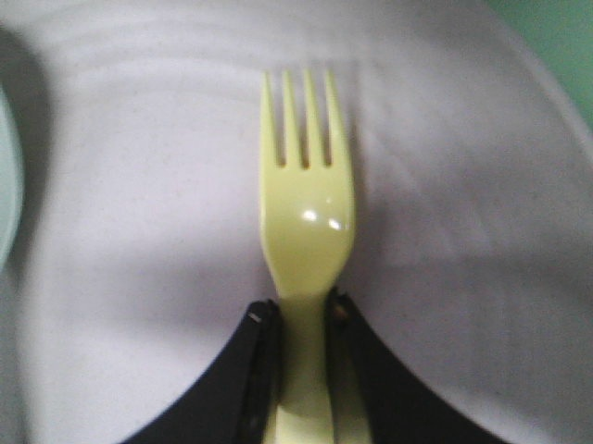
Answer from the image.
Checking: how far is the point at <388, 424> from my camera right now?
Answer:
6.4 cm
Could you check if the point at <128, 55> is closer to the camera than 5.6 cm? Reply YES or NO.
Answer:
NO
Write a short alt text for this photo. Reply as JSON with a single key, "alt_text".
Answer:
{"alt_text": "A yellow fork lying on a pale surface, with dark gripper fingers on either side of its handle."}
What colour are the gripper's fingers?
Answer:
Black
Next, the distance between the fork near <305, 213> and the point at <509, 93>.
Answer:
6.0 cm
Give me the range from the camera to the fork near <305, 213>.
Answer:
11.7 cm
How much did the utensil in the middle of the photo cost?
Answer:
Can't tell from the photo
